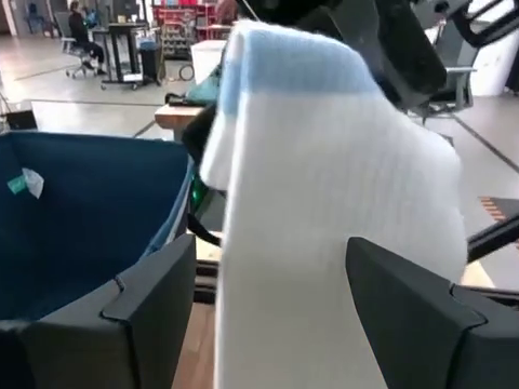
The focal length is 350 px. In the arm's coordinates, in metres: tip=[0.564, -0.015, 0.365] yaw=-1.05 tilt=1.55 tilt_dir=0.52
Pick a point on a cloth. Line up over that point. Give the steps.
Cloth: at (333, 172)
Where the gripper would land: (273, 258)
Gap right in the image: about 0.018 m
Gap up in the image: about 0.008 m
Image right, in the arm's axes = (cos(yaw), sin(yaw)) = (cos(-1.05), sin(-1.05)) = (0.498, -0.867)
Image up, in the arm's axes = (-sin(yaw), cos(yaw)) = (0.867, 0.498)
Move = gap right * image right + gap up * image up = 0.018 * (0.498, -0.867) + 0.008 * (0.867, 0.498) = (0.016, -0.012) m
New position = tip + move = (0.564, -0.015) + (0.016, -0.012) = (0.580, -0.027) m
Length of the move = sqrt(0.016^2 + (-0.012)^2) = 0.02000 m
Lined up before moving (within 0.02 m)? 0.02000 >= 0.02, so no
